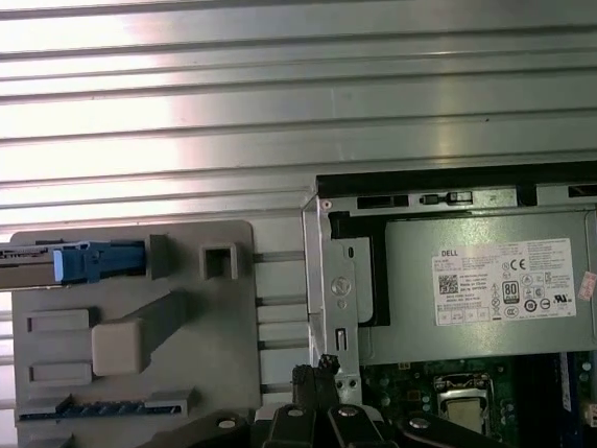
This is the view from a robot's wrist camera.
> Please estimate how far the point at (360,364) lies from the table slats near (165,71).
30.9cm
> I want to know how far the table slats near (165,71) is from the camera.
37.8cm
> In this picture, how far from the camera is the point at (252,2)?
38.1cm
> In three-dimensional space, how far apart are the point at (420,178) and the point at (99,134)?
30.0cm
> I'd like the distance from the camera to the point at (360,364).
22.1cm
